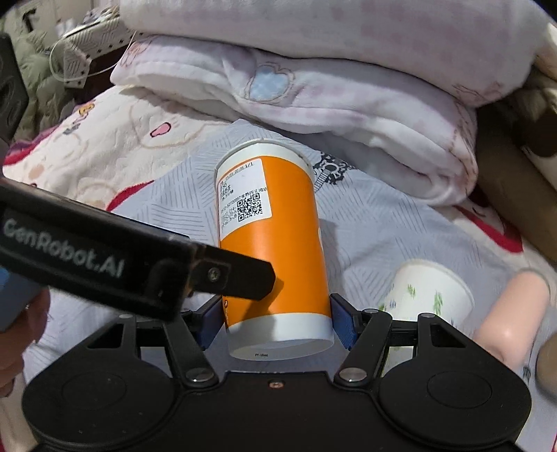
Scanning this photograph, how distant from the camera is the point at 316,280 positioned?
12.1 centimetres

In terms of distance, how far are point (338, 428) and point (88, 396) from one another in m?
0.055

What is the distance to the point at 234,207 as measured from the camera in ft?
0.452

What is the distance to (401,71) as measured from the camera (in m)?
0.218

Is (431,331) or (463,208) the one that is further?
(463,208)

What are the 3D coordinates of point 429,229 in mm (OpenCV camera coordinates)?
(171, -13, 249)

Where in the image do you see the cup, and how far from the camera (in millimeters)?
[275, 244], 122 millimeters

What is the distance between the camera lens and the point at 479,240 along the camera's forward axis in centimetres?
25.6

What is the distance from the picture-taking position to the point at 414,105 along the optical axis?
215 mm

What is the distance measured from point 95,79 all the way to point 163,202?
0.963m

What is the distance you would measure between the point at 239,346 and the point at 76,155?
0.366 m

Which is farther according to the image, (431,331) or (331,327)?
(331,327)

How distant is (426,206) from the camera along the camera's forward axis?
25.4 centimetres

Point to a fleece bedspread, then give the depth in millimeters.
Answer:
[105, 146], 305 millimeters

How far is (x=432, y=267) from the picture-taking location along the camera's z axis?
0.158 metres

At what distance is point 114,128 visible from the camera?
32.9 cm

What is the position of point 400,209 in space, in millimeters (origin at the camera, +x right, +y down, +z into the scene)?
(138, -34, 259)

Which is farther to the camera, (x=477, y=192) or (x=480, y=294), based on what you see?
(x=477, y=192)

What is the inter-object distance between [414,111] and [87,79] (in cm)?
111.9
